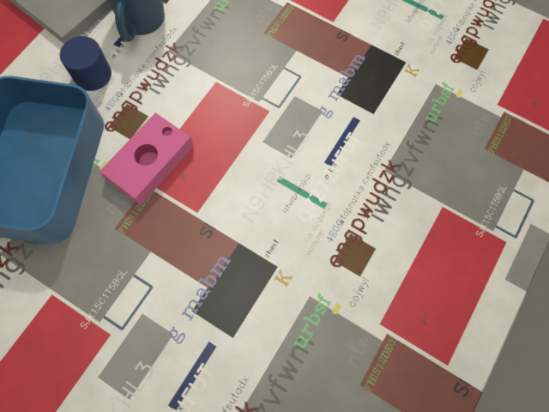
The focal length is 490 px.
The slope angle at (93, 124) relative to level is 90 degrees.
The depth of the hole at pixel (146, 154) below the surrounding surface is 22 mm.
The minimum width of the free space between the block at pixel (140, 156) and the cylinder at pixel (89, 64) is 87 mm.
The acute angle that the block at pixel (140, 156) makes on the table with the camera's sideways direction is 53 degrees.
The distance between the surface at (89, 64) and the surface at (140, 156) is 121 mm.
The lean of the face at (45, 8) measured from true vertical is 90 degrees.
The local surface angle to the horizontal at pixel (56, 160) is 0 degrees.
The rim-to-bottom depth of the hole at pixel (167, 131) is 8 mm.
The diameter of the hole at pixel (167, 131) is 12 mm.
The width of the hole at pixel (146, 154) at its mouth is 27 mm.
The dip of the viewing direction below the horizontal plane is 71 degrees.
